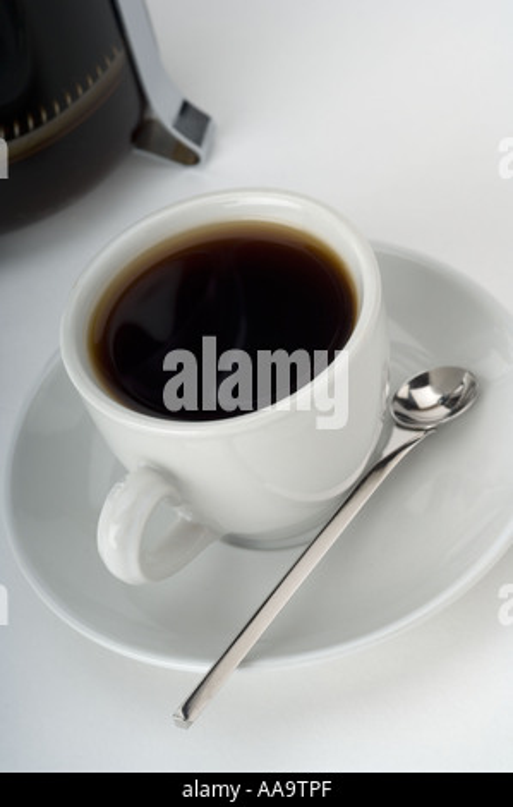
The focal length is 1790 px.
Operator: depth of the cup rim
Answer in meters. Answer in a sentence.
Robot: Looking through the camera, the cup rim is about 0.467 metres away.
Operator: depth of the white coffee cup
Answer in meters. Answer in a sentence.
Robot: Looking through the camera, the white coffee cup is about 0.419 metres away.
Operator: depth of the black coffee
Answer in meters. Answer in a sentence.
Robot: Looking through the camera, the black coffee is about 0.455 metres away.
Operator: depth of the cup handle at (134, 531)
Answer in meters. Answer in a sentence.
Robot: Looking through the camera, the cup handle at (134, 531) is about 0.422 metres away.
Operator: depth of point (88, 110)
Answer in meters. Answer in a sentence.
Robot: Looking through the camera, point (88, 110) is about 0.544 metres away.
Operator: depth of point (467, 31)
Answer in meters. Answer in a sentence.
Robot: Looking through the camera, point (467, 31) is about 0.607 metres away.
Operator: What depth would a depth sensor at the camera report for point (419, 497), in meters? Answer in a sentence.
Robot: Point (419, 497) has a depth from the camera of 0.457 metres.
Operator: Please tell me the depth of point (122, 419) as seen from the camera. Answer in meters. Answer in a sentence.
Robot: Point (122, 419) sits 0.424 metres from the camera.
